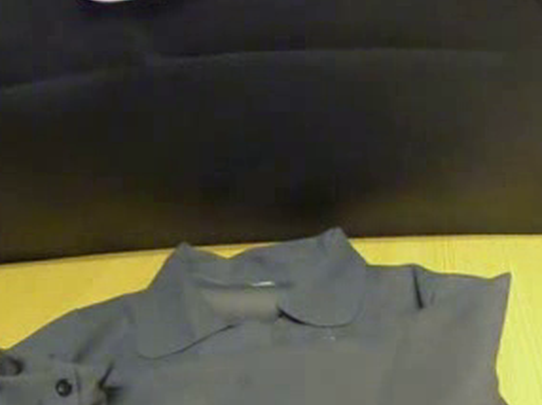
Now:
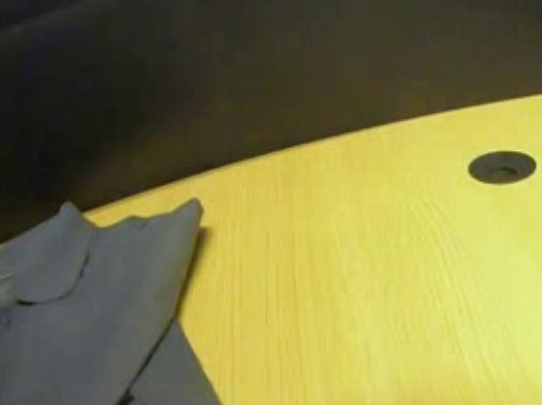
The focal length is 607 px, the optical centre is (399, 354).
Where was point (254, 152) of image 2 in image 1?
[523, 229]
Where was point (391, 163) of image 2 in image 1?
out of view
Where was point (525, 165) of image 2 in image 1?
out of view
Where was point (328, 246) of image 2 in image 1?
out of view
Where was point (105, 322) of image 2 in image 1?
[417, 365]
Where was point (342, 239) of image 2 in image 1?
out of view
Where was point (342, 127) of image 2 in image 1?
out of view
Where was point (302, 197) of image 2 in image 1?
out of view
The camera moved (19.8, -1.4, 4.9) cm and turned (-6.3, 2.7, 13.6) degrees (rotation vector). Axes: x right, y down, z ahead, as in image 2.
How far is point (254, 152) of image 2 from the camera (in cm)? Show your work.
In image 1: (523, 229)
Lens distortion: too large to triangulate
Estimated depth ≈ 55.6 cm
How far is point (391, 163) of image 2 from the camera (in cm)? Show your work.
In image 1: out of view, so can't triangulate
Estimated depth ≈ 51.0 cm
